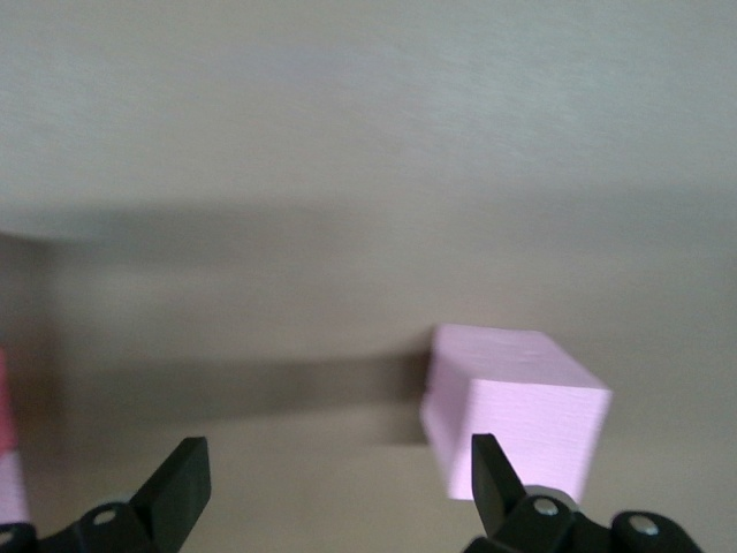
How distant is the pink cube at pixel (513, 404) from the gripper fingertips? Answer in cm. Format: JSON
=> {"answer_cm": 7.2}
